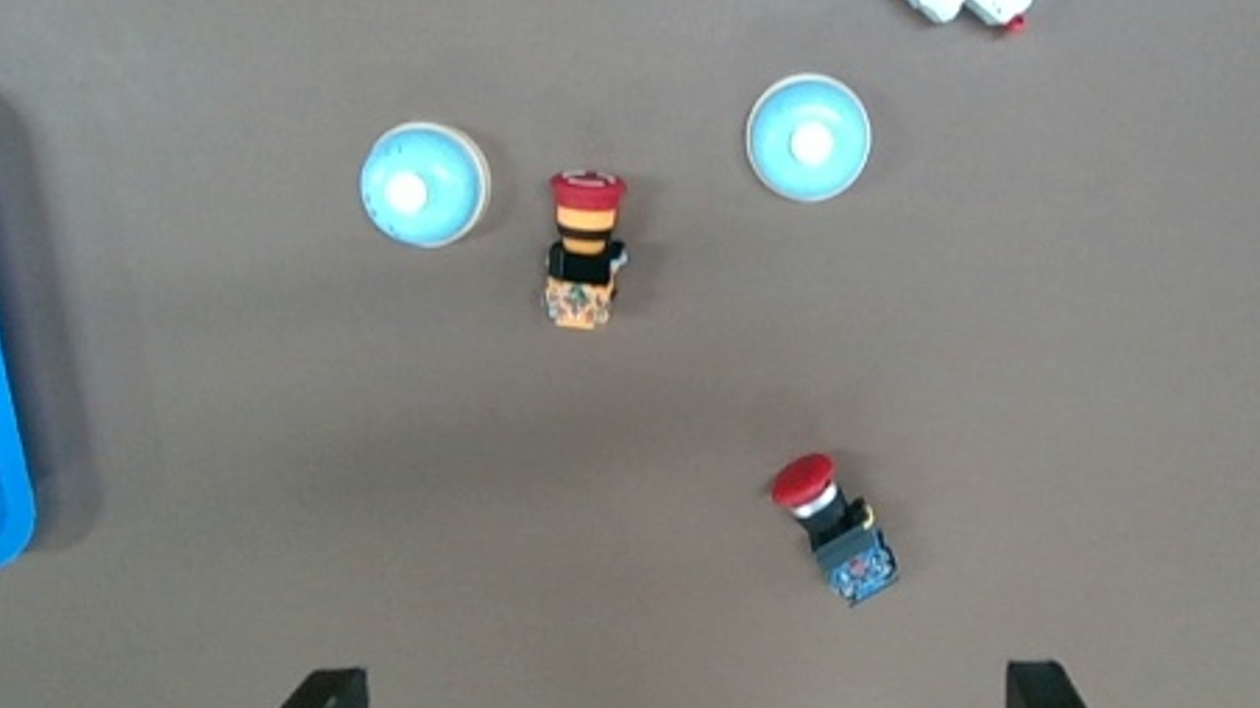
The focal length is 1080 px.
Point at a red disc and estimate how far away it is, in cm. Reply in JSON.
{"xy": [804, 480], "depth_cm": 57.4}
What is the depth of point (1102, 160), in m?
0.562
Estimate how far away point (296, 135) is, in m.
0.564
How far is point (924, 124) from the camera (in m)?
0.560
